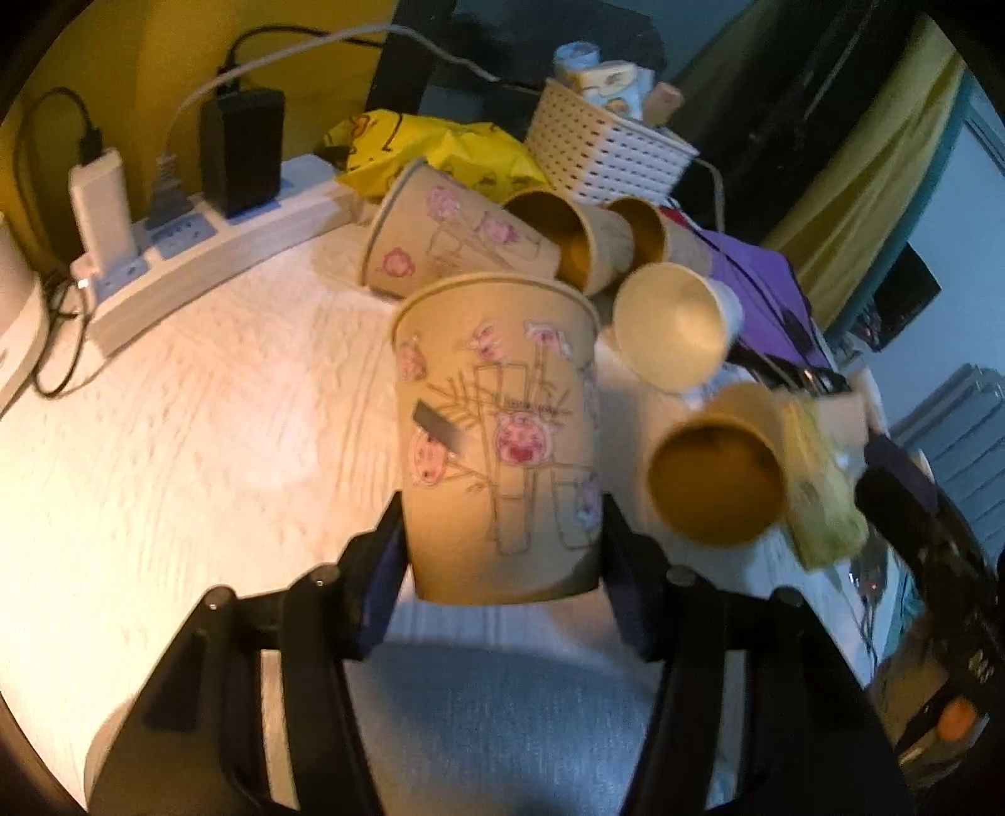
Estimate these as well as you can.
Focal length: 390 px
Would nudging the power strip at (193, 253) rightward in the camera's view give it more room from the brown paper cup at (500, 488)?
No
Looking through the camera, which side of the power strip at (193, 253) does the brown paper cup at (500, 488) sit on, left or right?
Right
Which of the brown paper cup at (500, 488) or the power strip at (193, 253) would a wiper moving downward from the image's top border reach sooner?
The power strip
